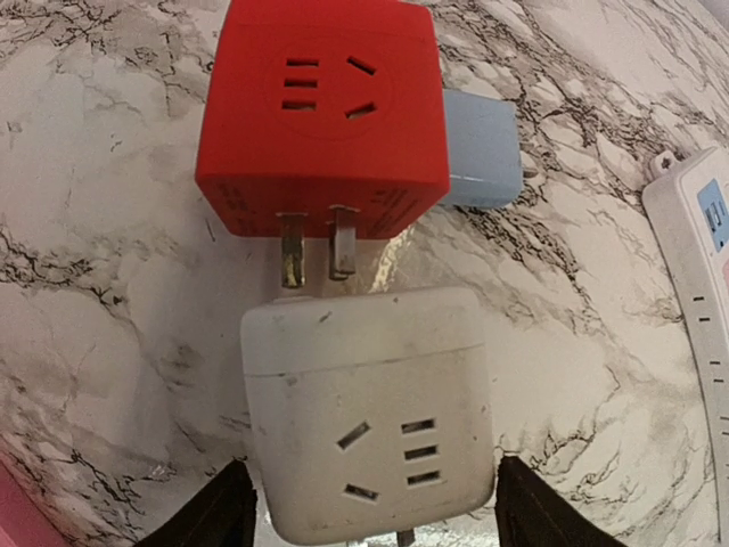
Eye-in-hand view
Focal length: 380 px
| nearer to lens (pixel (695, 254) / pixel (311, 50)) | pixel (311, 50) |
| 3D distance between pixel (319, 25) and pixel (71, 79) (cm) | 13.4 |
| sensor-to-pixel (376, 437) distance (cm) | 7.8 |
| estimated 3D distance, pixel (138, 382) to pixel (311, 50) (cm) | 12.2 |
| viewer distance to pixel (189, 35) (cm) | 13.6 |
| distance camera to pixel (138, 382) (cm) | 11.9 |
